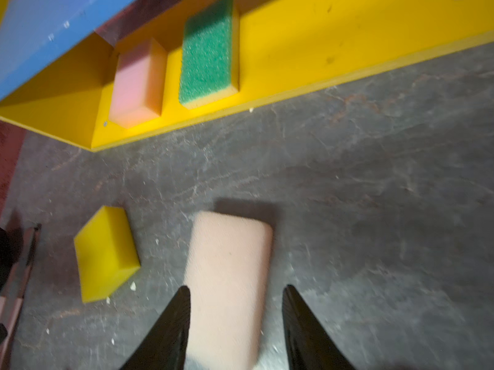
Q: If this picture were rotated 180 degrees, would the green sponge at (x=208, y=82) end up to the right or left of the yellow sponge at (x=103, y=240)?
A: left
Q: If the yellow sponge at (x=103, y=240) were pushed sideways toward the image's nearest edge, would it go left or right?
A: left
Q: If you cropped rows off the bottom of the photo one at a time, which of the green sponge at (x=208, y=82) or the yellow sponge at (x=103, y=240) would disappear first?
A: the yellow sponge
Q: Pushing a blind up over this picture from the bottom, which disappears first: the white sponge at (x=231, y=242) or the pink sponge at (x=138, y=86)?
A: the white sponge
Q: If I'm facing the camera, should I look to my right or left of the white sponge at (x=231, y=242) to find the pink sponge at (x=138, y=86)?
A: right
